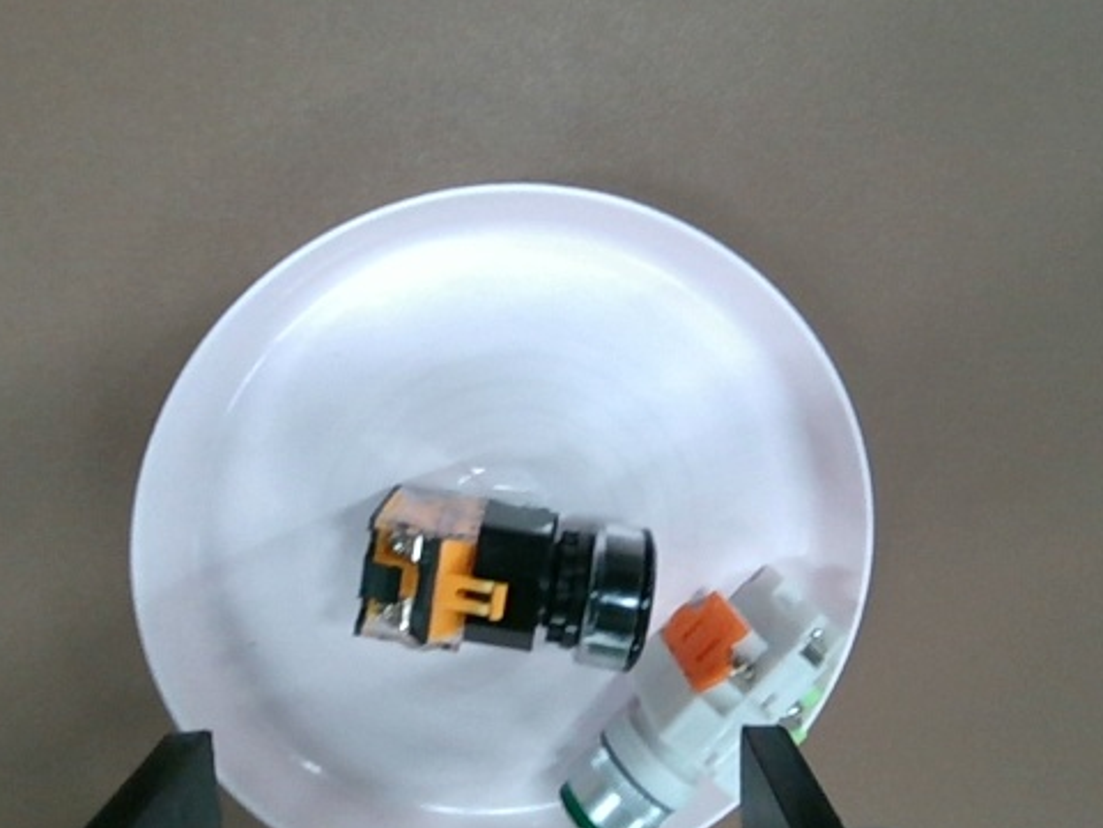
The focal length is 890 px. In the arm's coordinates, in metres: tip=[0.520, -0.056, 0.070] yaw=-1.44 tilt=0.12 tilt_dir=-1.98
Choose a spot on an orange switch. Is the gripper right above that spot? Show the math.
Orange switch: at (497, 580)
Spot straight below the gripper: (467, 648)
Offset right in the picture: about 0.007 m
Offset up in the picture: about 0.016 m
Picture right, in the arm's axes = (cos(yaw), sin(yaw)) = (cos(-1.44), sin(-1.44)) = (0.130, -0.991)
Picture up, in the arm's axes = (-sin(yaw), cos(yaw)) = (0.991, 0.130)
Move = offset right * picture right + offset up * picture up = 0.007 * (0.130, -0.991) + 0.016 * (0.991, 0.130) = (0.017, -0.005) m
Target = tip + move = (0.520, -0.056) + (0.017, -0.005) = (0.537, -0.061) m
Length of the move = sqrt(0.017^2 + (-0.005)^2) = 0.018 m
Lined up (within 0.02 m)? 0.018 < 0.02, so yes
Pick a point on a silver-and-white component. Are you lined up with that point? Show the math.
Silver-and-white component: at (699, 702)
Spot straight below the gripper: (467, 648)
Offset right in the picture: about 0.056 m
Offset up in the picture: about -0.018 m
Picture right, in the arm's axes = (cos(yaw), sin(yaw)) = (cos(-1.44), sin(-1.44)) = (0.130, -0.991)
Picture up, in the arm's axes = (-sin(yaw), cos(yaw)) = (0.991, 0.130)
Move = offset right * picture right + offset up * picture up = 0.056 * (0.130, -0.991) + (-0.018) * (0.991, 0.130) = (-0.011, -0.058) m
Target = tip + move = (0.520, -0.056) + (-0.011, -0.058) = (0.509, -0.114) m
Length of the move = sqrt((-0.011)^2 + (-0.058)^2) = 0.059 m
Lined up (within 0.02 m)? 0.059 >= 0.02, so no
